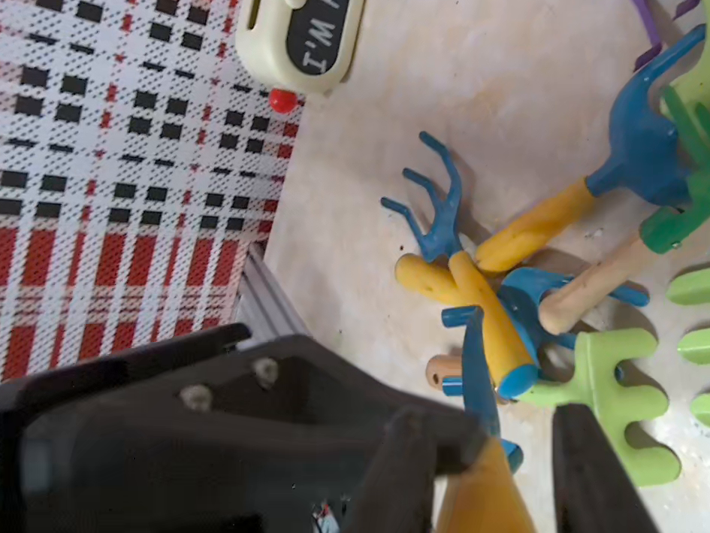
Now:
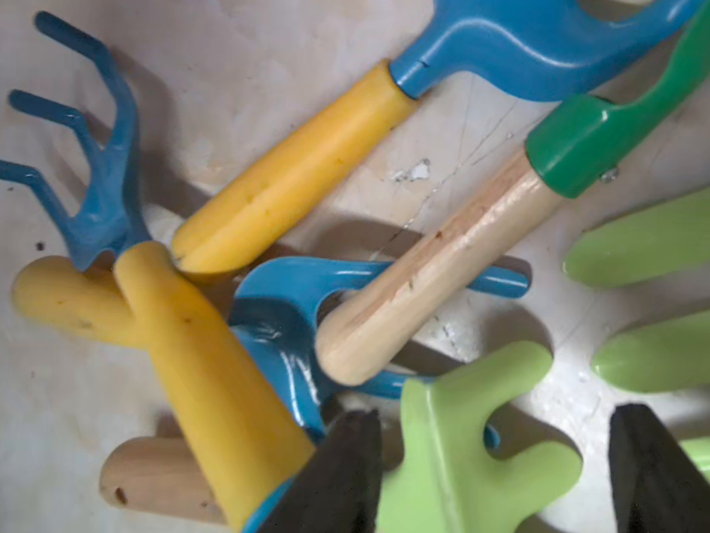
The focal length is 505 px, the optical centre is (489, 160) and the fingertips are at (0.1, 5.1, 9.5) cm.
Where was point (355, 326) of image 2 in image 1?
[557, 303]
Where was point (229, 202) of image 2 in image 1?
[502, 237]
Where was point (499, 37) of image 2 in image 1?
[637, 171]
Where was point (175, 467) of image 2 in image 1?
[463, 367]
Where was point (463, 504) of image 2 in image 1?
[601, 405]
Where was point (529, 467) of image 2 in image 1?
[637, 395]
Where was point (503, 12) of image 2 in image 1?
[640, 160]
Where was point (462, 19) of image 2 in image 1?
[621, 161]
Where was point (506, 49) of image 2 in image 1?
[640, 177]
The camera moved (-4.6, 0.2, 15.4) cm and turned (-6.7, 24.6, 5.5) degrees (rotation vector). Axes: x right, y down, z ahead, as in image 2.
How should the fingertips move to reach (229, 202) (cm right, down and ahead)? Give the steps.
In image 1: (502, 237)
Lens distortion: small
Corrected for the turn = (502, 237) rotated by (6.7, -24.6, -5.5) degrees = (280, 190)
Shift in x = 280 - 229 = 51 px
Pixels from centre = 280 - 489 = -209 px
Depth = (focal length × move right - pixels from centre × move ahead) / shift = (505 × (-4.6) - (-209) × 15.4) / 51 = (-2323 - (-3218.6)) / 51 = 895.6 / 51 = 17.6 cm
Right of the camera = (x - centre x) × depth / focal length = (229 - 489) × 17.6 / 505 = -9.1 cm
Down from the camera = (y - centre y) × depth / focal length = (202 - 160) × 17.6 / 505 = 1.5 cm
Offset = (right, down, depth) - fingertips = (-9.1, 1.5, 17.6) - (0.1, 5.1, 9.5) = (-9.2, -3.6, 8.1) cm
Would closing now pinch that exact spot? no
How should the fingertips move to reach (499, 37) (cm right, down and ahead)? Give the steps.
In image 1: (637, 171)
Lens distortion: small
Corrected for the turn = (637, 171) rotated by (6.7, -24.6, -5.5) degrees = (413, 108)
Shift in x = 413 - 499 = -86 px
Pixels from centre = 413 - 489 = -76 px
Depth = (focal length × move right - pixels from centre × move ahead) / shift = (505 × (-4.6) - (-76) × 15.4) / (-86) = (-2323 - (-1170.4)) / (-86) = -1152.6 / (-86) = 13.4 cm
Right of the camera ≈ 0.3 cm
Down from the camera ≈ -3.0 cm
Offset = (right, down, depth) - fingertips = (0.3, -3.0, 13.4) - (0.1, 5.1, 9.5) = (0.2, -8.1, 3.9) cm
Would closing now pinch that exact spot? no
